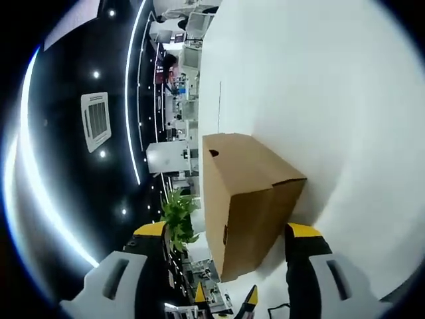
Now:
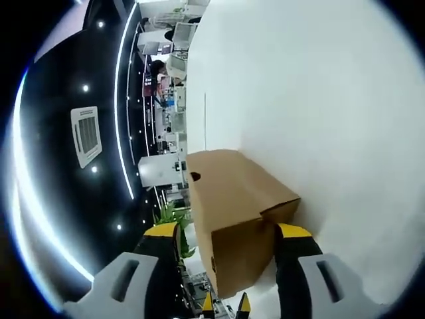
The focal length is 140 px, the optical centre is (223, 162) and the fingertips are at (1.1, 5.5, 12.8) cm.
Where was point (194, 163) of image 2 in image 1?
[212, 142]
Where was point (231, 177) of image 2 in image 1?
[246, 155]
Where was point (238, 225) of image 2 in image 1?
[253, 192]
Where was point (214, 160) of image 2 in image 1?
[230, 141]
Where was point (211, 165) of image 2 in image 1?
[228, 144]
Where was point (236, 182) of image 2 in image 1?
[251, 159]
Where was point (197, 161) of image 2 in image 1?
[215, 141]
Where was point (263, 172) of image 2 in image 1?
[274, 155]
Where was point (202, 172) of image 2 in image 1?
[219, 150]
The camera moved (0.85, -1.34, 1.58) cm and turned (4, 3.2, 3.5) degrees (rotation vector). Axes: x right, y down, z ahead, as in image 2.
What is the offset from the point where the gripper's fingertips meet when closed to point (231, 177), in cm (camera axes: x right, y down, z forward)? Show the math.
Match in image 1: (246, 155)
Lens distortion: small
With the camera's turn undone = (246, 155) rotated by (-4, -3.2, -3.5) degrees = (238, 164)
Parallax in y = 164 - 177 = -13 px
Pixels from centre = 164 - 162 = 2 px
Depth = (focal length * move down - pixels from centre * move ahead) / parallax = (140 * (-1.34) - 2 * 1.58) / (-13) = (-187.6 - 3.16) / (-13) = -190.76 / (-13) = 14.7 cm
Right of the camera = (x - centre x) * depth / focal length = (231 - 223) * 14.7 / 140 = 0.8 cm
Down from the camera = (y - centre y) * depth / focal length = (177 - 162) * 14.7 / 140 = 1.6 cm
From the fingertips = (right, down, depth) - fingertips = (0.8, 1.6, 14.7) - (1.1, 5.5, 12.8) = (-0.3, -3.9, 1.9) cm
Between the fingers? no
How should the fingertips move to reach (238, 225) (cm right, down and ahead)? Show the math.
Match in image 1: (253, 192)
Lens distortion: too large to triangulate
Estimated depth ≈ 9.2 cm
Right of the camera ≈ 1.1 cm
Down from the camera ≈ 4.5 cm
From the fingertips = (right, down, depth) - fingertips = (1.1, 4.5, 9.2) - (1.1, 5.5, 12.8) = (0.0, -1.0, -3.6) cm
Between the fingers? maybe
